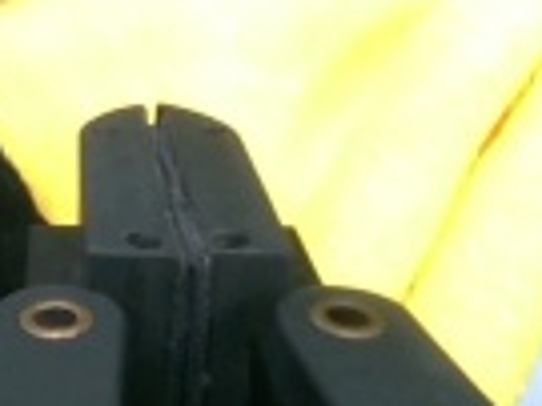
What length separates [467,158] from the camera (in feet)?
0.42

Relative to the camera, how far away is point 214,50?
0.395 feet

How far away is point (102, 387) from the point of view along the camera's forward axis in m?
0.06

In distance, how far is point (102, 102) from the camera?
10.8 cm

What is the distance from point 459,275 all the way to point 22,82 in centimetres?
5.9

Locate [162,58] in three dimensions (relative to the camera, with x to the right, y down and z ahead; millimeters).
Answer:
(-15, -19, 116)

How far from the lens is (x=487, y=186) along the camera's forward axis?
0.13 meters

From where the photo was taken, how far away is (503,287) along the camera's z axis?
0.12 meters

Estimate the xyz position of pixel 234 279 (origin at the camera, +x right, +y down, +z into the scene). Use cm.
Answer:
(-0.3, 0.7, 7.8)

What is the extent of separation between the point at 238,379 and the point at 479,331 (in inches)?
1.59

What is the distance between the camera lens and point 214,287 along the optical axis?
78 mm

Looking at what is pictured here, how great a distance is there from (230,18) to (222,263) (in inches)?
2.23

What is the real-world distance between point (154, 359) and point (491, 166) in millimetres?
66

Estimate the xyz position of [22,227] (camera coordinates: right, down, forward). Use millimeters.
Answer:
(-29, 3, 98)

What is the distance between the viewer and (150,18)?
0.389 ft

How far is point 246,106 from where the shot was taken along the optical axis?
11.8 centimetres
